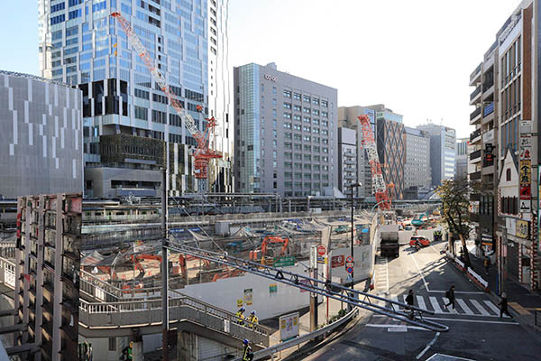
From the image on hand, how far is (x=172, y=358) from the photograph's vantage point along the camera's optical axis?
2269 cm

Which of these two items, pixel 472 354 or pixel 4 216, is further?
pixel 4 216

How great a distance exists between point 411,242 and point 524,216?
32.8 meters

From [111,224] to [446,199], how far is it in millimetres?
37406

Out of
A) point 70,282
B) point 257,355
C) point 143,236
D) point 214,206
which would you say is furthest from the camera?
point 214,206

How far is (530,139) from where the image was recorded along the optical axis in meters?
32.9

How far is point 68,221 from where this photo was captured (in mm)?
12953

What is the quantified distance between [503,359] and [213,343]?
14038 millimetres

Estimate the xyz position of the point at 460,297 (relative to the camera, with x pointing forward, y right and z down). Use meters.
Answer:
(32.75, 15.10, 9.29)

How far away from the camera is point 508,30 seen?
41.9m

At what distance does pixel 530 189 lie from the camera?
104ft

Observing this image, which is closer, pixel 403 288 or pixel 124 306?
pixel 124 306

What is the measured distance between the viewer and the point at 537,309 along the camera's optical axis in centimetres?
2772

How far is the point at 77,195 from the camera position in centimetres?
1241

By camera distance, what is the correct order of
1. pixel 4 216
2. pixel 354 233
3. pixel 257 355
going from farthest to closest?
pixel 4 216
pixel 354 233
pixel 257 355

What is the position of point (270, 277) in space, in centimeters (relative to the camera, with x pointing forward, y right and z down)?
(1337, 1, 315)

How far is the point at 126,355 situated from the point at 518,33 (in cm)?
4067

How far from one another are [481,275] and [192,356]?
30978 mm

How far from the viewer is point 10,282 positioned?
2238 cm

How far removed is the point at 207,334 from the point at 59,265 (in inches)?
408

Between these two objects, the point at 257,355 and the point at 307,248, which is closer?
the point at 257,355

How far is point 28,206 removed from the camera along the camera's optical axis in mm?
16156

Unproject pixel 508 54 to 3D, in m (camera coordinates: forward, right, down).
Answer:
(40.75, 23.52, -12.45)
